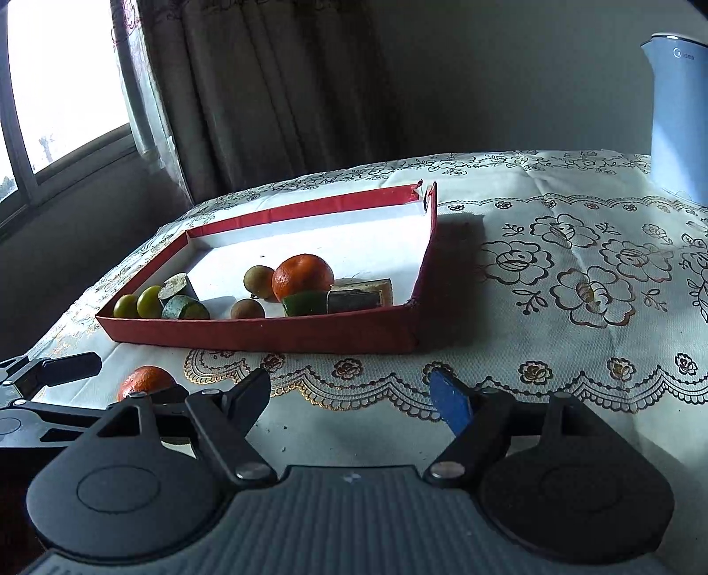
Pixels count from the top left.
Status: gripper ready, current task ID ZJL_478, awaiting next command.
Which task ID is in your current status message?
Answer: The current task ID is ZJL_478.
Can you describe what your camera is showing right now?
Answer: A shallow red and white tray holding fruit and some chunky pieces sits on a pale patterned tablecloth, with an orange fruit outside it, a blue jug to the right, and a window and dark curtain behind.
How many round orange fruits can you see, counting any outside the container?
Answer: Two orange fruits
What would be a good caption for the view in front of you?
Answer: A red-edged tray of fruit on a floral tablecloth near a window.
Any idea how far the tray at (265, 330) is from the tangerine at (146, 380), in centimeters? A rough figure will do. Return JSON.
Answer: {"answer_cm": 8}
